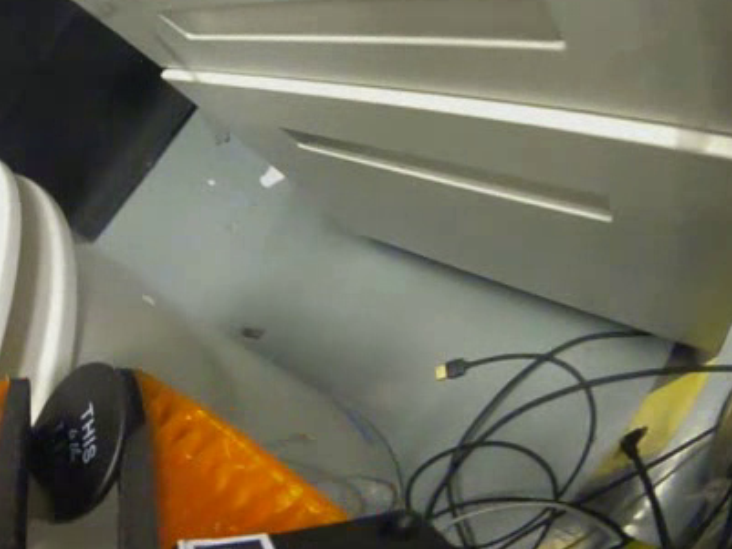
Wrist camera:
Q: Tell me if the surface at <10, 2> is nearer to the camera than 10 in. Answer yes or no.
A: No
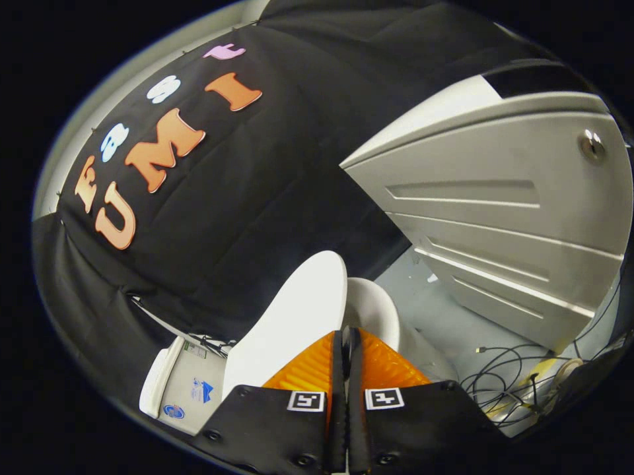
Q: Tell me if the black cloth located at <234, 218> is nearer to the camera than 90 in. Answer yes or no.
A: Yes
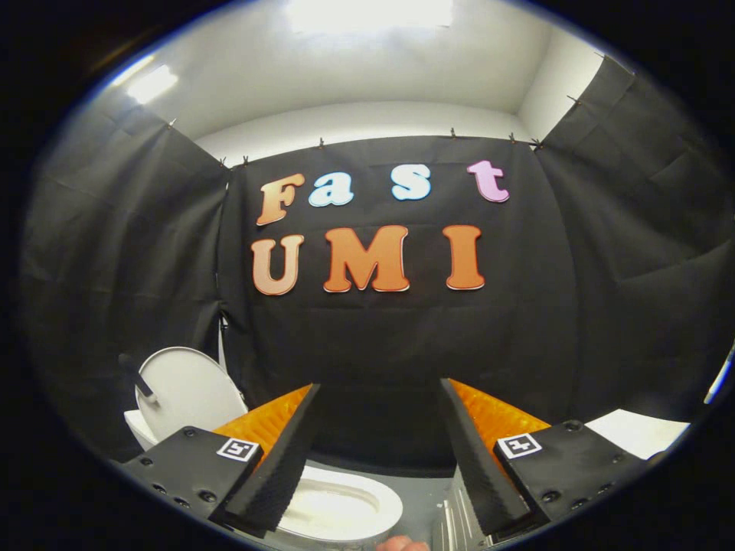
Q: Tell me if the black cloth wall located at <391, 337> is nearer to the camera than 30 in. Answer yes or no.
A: No
